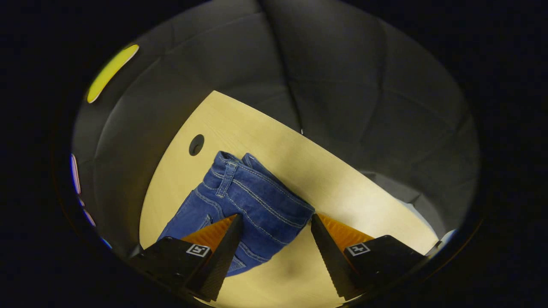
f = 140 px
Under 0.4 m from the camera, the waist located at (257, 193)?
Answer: Yes.
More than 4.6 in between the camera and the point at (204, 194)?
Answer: Yes.
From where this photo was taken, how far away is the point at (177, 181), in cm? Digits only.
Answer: 25.6
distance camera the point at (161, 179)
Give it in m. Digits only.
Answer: 0.303
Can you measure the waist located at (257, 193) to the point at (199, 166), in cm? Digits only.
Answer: 15.2
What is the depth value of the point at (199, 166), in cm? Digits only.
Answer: 23.5
